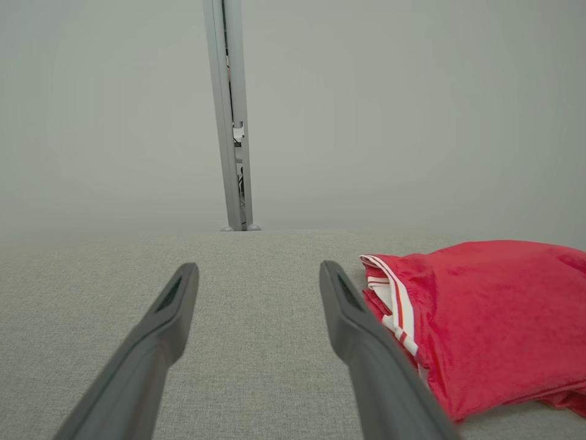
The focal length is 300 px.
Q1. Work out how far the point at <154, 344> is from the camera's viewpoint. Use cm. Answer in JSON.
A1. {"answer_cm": 6.9}

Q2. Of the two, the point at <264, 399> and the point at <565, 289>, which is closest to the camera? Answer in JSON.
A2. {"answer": "point at <264, 399>"}

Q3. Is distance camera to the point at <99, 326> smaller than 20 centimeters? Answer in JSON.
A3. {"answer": false}

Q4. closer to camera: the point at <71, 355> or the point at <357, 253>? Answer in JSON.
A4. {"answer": "point at <71, 355>"}

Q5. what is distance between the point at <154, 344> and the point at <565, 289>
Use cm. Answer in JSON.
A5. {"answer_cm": 32.6}

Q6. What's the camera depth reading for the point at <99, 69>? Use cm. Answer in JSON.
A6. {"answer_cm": 62.8}

